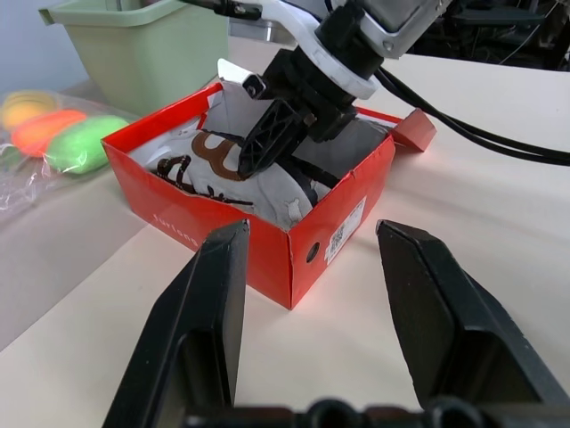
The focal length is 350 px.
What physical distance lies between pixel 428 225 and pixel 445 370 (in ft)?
0.890

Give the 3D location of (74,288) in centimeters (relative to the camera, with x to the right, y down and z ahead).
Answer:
(-16.9, 5.9, 28.3)

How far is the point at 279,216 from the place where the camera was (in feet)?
0.826

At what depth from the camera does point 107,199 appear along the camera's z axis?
0.366 m

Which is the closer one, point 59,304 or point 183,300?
point 183,300

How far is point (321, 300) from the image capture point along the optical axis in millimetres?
263

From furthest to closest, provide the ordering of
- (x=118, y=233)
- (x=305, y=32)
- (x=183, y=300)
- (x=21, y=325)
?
(x=118, y=233), (x=21, y=325), (x=305, y=32), (x=183, y=300)

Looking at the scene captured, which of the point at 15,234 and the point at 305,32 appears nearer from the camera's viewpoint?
the point at 305,32

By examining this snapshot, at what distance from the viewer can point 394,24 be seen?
195 millimetres

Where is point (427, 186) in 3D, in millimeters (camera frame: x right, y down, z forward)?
(147, -29, 359)

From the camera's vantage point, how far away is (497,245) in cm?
29.8

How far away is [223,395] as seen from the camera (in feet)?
0.226

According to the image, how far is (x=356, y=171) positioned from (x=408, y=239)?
17.3 cm

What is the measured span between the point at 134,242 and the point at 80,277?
51 mm

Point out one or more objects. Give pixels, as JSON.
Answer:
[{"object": "box", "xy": [266, 255]}]

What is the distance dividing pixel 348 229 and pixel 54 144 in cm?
33.2

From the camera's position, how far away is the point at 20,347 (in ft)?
0.806

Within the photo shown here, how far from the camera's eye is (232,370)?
2.83 inches
